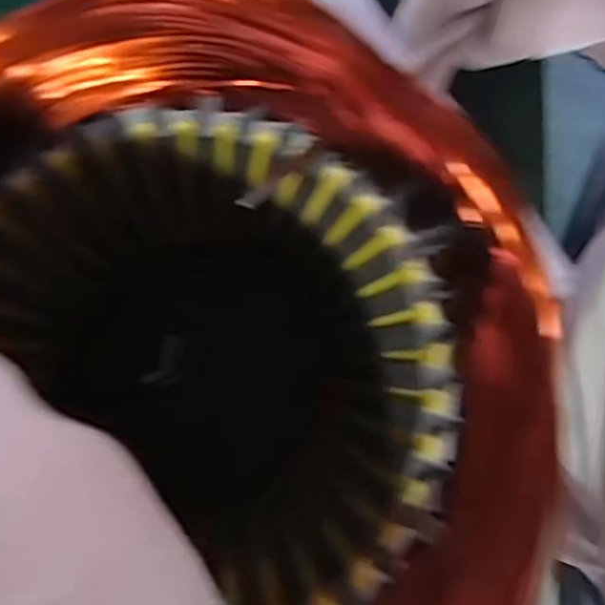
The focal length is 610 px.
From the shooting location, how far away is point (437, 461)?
130mm

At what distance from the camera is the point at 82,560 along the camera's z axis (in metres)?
0.077

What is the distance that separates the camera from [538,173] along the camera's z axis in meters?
0.476

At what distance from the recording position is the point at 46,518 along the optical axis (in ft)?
0.256

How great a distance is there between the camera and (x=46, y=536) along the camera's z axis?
7.6 centimetres

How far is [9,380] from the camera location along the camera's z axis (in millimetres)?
93

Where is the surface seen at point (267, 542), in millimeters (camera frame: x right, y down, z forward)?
(-9, 58, 169)

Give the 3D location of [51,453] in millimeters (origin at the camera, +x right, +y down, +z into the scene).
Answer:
(-33, 19, 86)

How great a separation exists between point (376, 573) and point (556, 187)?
1.370 ft

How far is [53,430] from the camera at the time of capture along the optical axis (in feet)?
0.295

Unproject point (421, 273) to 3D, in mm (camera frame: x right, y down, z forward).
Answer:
(26, -7, 132)

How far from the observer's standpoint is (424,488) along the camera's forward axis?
129 millimetres

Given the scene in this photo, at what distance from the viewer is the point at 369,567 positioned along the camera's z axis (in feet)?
0.424
